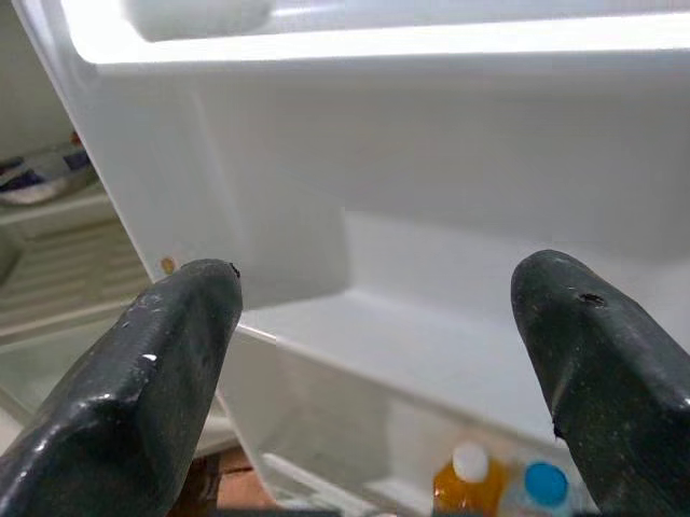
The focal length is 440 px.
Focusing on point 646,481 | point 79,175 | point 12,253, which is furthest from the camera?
point 12,253

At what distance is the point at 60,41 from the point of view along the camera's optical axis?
0.253 m

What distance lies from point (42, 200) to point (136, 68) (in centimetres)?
37.1

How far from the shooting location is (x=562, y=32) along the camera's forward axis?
13.9 cm

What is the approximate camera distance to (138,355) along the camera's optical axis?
0.061 meters

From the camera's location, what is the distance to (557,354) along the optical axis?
8.1cm

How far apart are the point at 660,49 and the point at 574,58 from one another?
2.2cm

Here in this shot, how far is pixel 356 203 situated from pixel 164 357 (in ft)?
0.849

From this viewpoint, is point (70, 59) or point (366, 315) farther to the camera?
point (366, 315)

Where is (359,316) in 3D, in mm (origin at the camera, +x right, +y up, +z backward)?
(10, -46, -356)

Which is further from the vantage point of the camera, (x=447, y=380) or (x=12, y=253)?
(x=12, y=253)

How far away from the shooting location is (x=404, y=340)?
0.330 m

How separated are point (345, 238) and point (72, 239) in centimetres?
67.1

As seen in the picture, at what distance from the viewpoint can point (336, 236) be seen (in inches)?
13.67

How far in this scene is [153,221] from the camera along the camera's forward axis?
33.3cm

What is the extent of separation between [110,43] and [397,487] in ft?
1.692

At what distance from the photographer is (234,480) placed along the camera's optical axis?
2.334ft

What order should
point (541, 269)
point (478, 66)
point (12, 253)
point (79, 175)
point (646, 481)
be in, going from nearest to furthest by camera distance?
1. point (646, 481)
2. point (541, 269)
3. point (478, 66)
4. point (79, 175)
5. point (12, 253)

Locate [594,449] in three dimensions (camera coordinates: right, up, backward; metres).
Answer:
(0.041, -0.031, -0.071)

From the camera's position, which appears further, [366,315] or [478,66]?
[366,315]

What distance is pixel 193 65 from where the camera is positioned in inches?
8.49

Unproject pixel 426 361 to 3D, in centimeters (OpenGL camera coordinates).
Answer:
(5.7, -7.3, -31.3)
